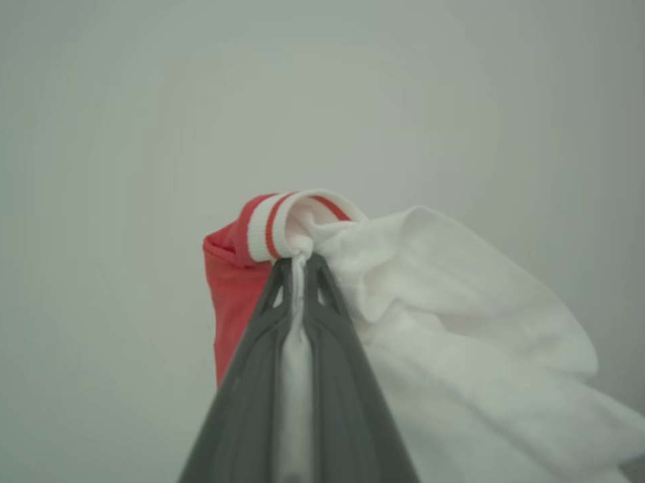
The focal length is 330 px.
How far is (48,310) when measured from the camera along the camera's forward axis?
1.184 ft

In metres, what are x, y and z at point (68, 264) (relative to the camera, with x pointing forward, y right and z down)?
(0.355, -0.300, 0.027)

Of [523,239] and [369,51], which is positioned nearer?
[369,51]

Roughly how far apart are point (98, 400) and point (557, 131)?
0.702m

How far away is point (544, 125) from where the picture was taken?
0.438m

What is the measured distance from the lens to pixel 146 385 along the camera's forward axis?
0.405 m

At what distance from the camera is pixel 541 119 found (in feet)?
1.428

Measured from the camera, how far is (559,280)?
48.8 centimetres

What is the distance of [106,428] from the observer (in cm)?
40.7

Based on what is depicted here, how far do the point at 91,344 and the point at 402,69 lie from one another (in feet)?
1.663

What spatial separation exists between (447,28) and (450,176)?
0.168 meters

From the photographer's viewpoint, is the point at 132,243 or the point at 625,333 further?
the point at 625,333

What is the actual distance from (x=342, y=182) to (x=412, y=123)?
0.108 m

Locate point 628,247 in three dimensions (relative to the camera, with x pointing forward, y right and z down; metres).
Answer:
(0.500, 0.450, 0.009)

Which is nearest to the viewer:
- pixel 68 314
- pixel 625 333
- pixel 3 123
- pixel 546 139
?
pixel 3 123

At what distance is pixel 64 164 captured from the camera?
0.338 m

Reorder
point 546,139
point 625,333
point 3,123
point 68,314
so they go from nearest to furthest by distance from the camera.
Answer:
1. point 3,123
2. point 68,314
3. point 546,139
4. point 625,333

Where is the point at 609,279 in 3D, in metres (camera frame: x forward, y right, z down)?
(0.506, 0.428, 0.057)

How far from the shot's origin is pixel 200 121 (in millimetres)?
359

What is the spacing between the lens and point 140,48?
33.5 centimetres

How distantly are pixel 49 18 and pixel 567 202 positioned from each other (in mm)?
654

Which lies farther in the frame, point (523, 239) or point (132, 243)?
point (523, 239)

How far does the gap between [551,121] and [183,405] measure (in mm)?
613
